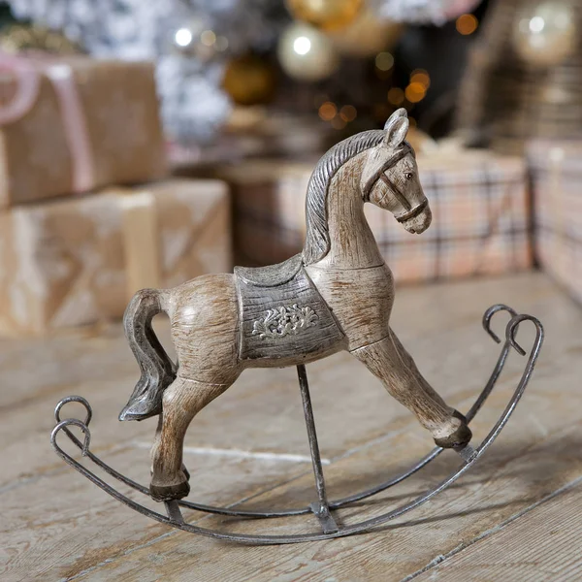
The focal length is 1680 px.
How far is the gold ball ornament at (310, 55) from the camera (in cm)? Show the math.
Edge pixels: (277, 51), (335, 51)
True span ≈ 6.0 cm
Span in pixels = 335 - 277 = 58 px
Depth = focal length * true span / span in pixels = 1680 * 6.0 / 58 = 173.8 cm
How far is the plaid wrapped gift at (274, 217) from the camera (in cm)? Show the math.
Edge pixels: (234, 227), (529, 213)
True span ≈ 29.7 cm
Span in pixels = sqrt((529 - 234)^2 + (227 - 213)^2) = 295 px
Depth = focal length * true span / span in pixels = 1680 * 29.7 / 295 = 169.1 cm
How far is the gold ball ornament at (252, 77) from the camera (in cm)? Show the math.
Edge pixels: (222, 80), (275, 80)
True span ≈ 5.8 cm
Span in pixels = 275 - 222 = 53 px
Depth = focal length * true span / span in pixels = 1680 * 5.8 / 53 = 183.8 cm
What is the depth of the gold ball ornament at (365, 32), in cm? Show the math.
Edge pixels: (340, 54), (387, 19)
True span ≈ 6.0 cm
Span in pixels = sqrt((387 - 340)^2 + (54 - 19)^2) = 59 px
Depth = focal length * true span / span in pixels = 1680 * 6.0 / 59 = 170.8 cm
